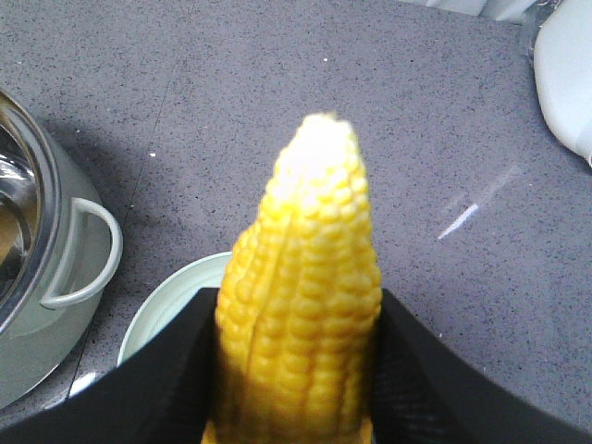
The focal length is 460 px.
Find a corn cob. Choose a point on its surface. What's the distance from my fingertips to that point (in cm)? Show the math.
Where the fingertips would meet: at (294, 322), depth ≈ 12.0 cm
Corn cob: at (299, 307), depth ≈ 9.1 cm
Forward = object depth - fingertip depth = 9.1 - 12.0 = -2.9 cm
Right of the fingertips ≈ 0.1 cm
Down from the fingertips ≈ -1.0 cm
Straight-line distance = √(forward² + right² + down²) = √((-2.9)² + 0.1² + (-1.0)²) = 3.1 cm
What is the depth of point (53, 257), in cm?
29.8
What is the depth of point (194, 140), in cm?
46.5
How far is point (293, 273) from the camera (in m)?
0.091
